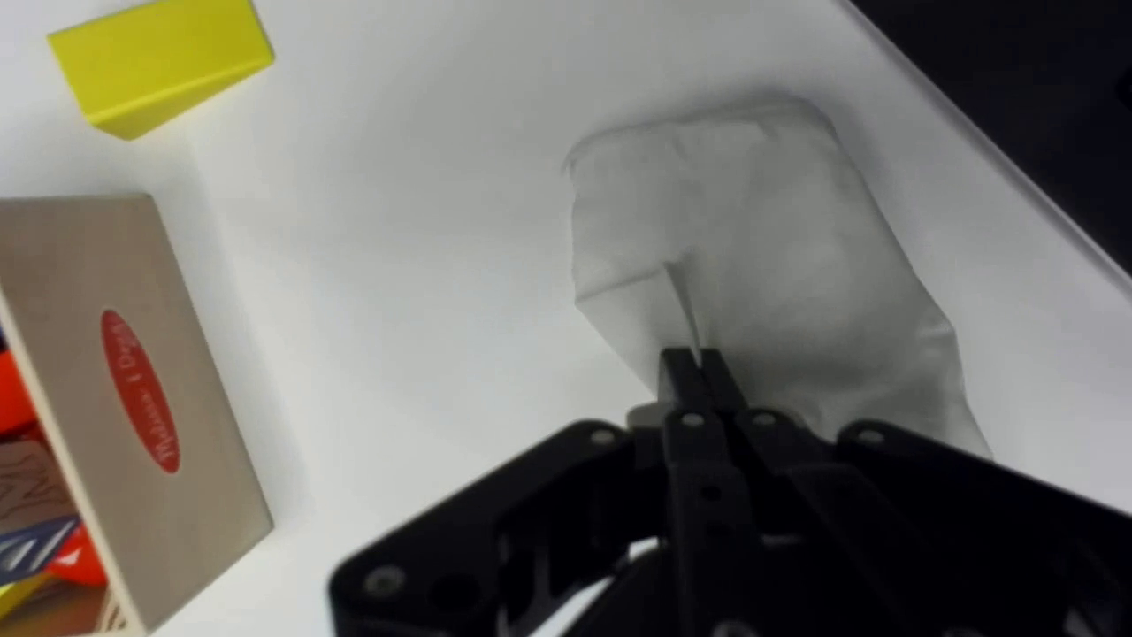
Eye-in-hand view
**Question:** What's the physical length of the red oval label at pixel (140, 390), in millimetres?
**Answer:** The longest visible dimension of the red oval label at pixel (140, 390) is 56mm.

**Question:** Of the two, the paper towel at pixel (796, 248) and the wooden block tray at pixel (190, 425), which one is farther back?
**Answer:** Given the paper towel at pixel (796, 248) and the wooden block tray at pixel (190, 425), the farther one from the lens is the wooden block tray.

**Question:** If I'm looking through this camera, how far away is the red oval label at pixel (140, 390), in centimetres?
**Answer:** Measured from the camera, the red oval label at pixel (140, 390) is 20.5cm away.

